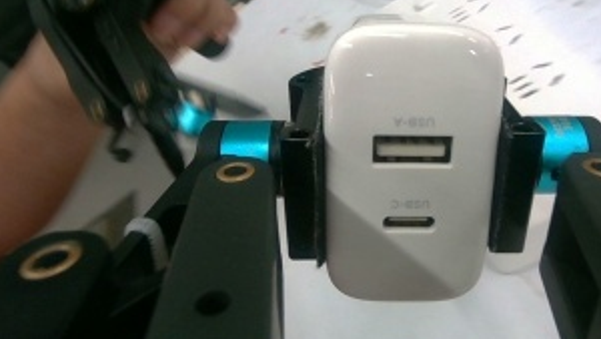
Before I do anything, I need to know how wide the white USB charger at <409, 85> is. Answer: The true width of the white USB charger at <409, 85> is 3.4 cm.
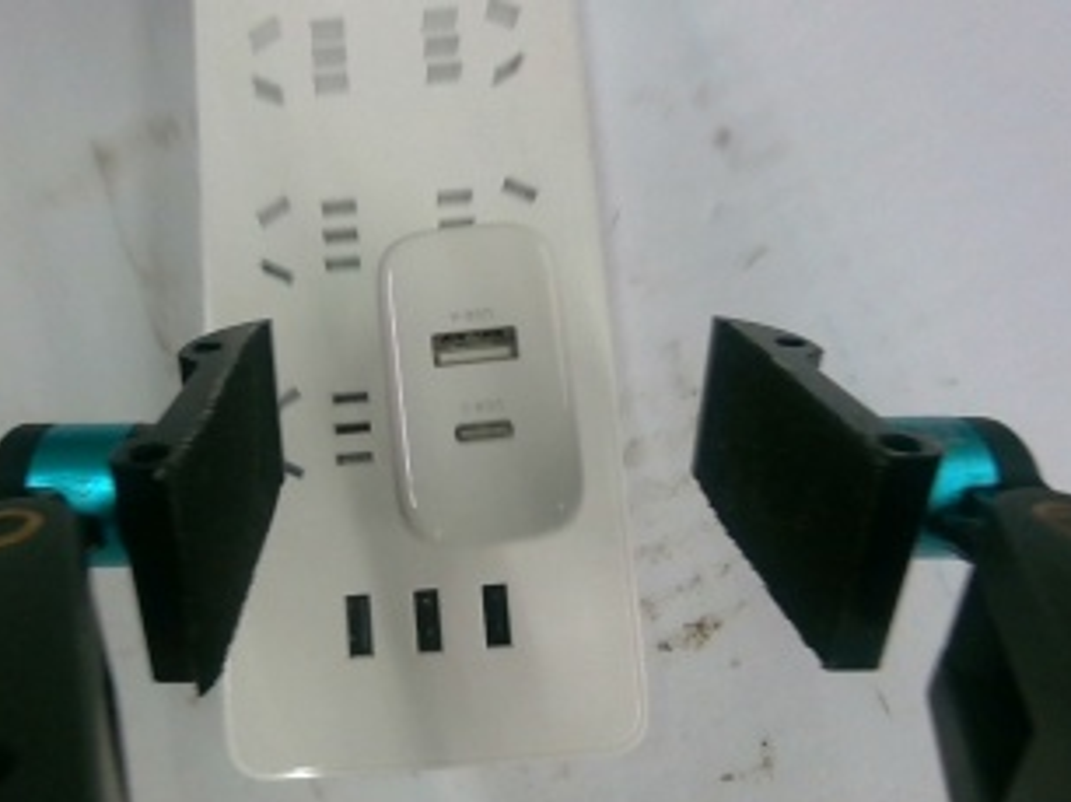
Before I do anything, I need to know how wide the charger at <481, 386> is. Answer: The true width of the charger at <481, 386> is 3.6 cm.
